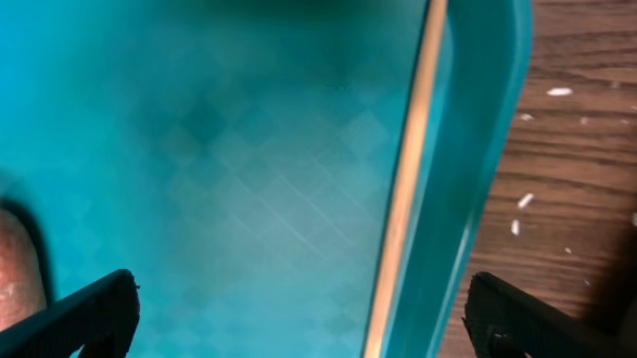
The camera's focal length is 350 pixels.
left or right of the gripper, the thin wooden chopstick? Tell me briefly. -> That's right.
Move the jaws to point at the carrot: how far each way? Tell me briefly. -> 11.0cm to the left and 2.8cm down, roughly.
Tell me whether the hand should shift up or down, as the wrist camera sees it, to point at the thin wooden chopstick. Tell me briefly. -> Move the hand up.
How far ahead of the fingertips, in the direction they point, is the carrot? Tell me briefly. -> 2.3cm.
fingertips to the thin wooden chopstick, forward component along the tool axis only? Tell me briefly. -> Approx. 3.7cm.
